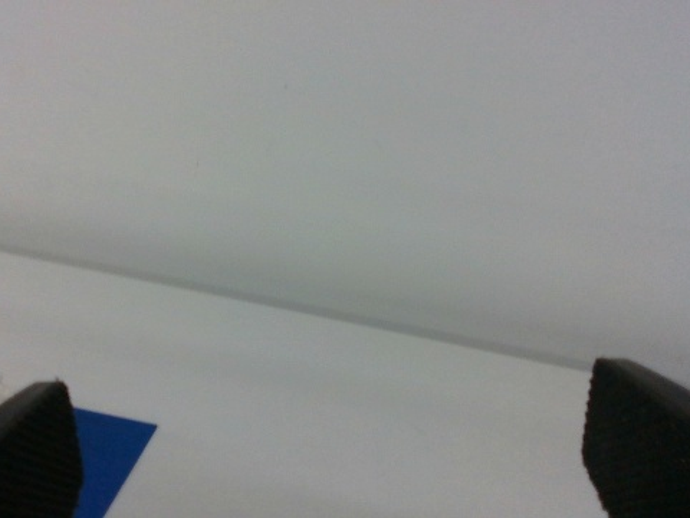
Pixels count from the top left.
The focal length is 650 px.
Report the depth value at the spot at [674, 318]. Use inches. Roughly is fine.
27in

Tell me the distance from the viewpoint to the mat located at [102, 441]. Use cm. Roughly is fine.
44cm

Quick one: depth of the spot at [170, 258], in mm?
715mm

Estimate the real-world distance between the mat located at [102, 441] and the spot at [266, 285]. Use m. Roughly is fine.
0.31m

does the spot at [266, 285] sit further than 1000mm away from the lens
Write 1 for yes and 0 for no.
0

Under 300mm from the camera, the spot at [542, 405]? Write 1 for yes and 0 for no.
0

